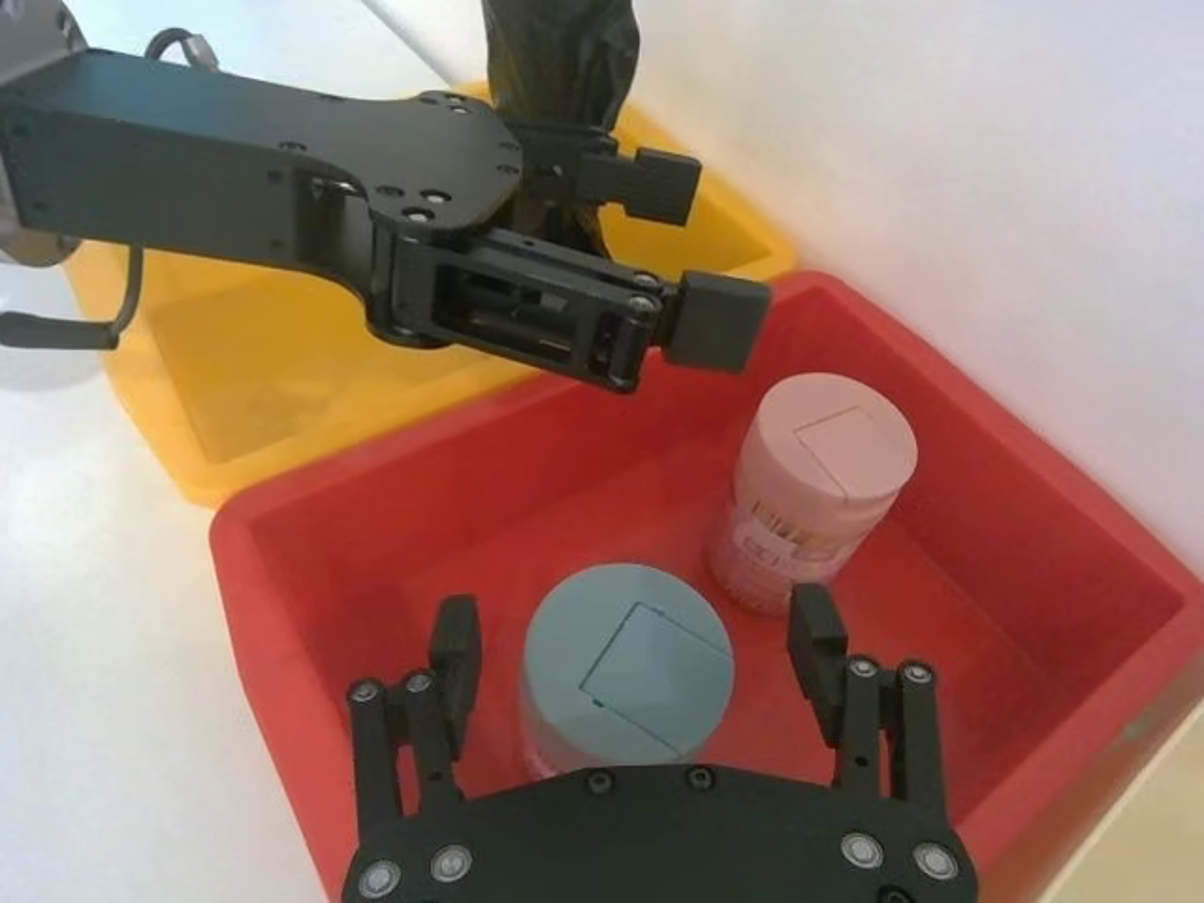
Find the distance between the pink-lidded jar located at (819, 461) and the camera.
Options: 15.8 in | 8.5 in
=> 8.5 in
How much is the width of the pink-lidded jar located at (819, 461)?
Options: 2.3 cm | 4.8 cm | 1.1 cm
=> 4.8 cm
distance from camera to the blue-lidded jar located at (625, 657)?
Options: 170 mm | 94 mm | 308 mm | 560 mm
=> 170 mm
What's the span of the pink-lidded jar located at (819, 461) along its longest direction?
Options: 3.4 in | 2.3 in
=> 3.4 in
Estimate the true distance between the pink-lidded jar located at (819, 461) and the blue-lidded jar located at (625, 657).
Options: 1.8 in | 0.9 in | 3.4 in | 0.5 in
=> 3.4 in
